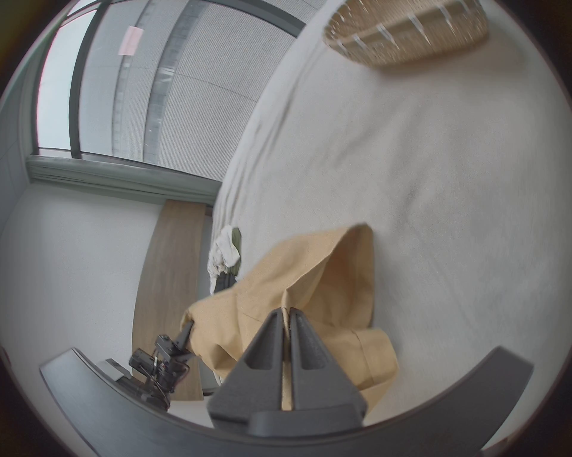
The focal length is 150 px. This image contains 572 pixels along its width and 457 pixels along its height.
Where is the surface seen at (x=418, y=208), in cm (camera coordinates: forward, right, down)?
(10.8, 11.5, -1.8)

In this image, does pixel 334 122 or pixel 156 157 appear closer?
pixel 334 122

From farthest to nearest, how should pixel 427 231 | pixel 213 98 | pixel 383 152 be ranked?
pixel 213 98 > pixel 383 152 > pixel 427 231

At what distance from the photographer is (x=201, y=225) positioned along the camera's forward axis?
4.021ft

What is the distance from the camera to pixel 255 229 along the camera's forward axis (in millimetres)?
425

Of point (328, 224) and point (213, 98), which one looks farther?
point (213, 98)

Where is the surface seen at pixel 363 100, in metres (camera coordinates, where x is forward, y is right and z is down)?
(0.160, 0.108, -0.178)

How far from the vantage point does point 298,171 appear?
10.92 inches

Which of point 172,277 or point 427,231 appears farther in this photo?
point 172,277

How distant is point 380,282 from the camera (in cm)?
13.0

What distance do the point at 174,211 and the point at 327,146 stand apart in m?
1.42

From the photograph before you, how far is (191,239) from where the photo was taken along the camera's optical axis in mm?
1101

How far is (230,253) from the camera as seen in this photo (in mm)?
539

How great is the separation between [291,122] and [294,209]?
0.769ft

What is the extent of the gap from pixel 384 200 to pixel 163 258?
4.089 ft

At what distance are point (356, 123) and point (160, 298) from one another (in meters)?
1.18

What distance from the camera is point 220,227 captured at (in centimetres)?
87.2

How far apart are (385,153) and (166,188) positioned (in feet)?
4.98

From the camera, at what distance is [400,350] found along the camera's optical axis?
9.5 cm

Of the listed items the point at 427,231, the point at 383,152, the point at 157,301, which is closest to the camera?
the point at 427,231

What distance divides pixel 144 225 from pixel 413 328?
5.216 ft

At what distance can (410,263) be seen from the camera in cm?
10.9

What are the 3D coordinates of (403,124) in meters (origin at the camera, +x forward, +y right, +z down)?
(0.116, 0.122, -0.108)
